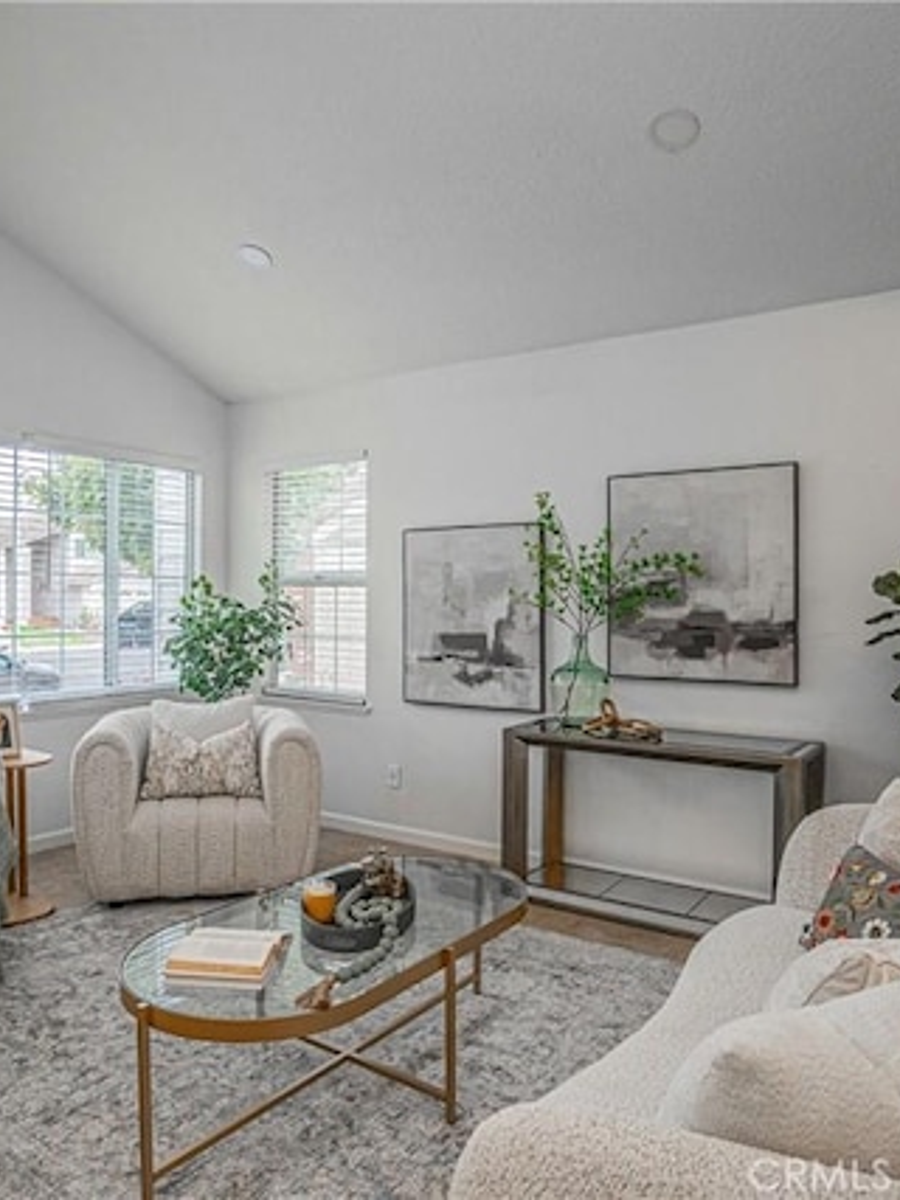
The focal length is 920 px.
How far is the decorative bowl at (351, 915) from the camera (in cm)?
231.4
